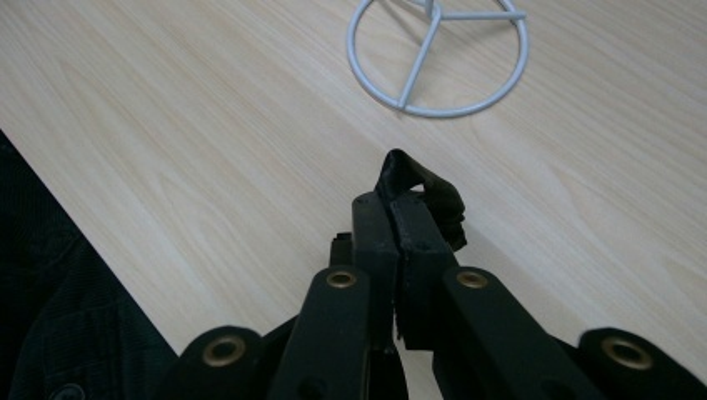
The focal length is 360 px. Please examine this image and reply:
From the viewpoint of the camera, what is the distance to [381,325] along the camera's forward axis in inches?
3.25

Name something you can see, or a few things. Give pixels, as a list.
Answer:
- dark cloth (441, 200)

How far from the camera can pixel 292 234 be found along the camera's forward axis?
0.244 metres

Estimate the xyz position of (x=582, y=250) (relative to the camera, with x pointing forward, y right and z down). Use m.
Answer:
(0.229, 0.146, 0.033)

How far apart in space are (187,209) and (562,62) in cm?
29.5

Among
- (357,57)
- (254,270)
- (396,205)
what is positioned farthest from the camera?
(357,57)

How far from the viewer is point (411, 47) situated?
11.09 inches

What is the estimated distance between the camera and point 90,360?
0.835ft

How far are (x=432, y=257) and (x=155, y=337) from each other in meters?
0.264

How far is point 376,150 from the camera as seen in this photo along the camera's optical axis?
0.258 metres

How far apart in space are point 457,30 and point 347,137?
4.87 inches

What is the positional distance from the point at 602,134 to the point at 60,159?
39.8 centimetres

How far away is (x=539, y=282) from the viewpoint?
22.5 cm

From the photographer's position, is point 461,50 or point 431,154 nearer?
point 431,154

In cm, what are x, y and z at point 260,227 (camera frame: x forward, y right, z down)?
(24.8, -6.3, 1.9)

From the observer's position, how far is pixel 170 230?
9.88 inches

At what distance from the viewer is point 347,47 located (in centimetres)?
28.3
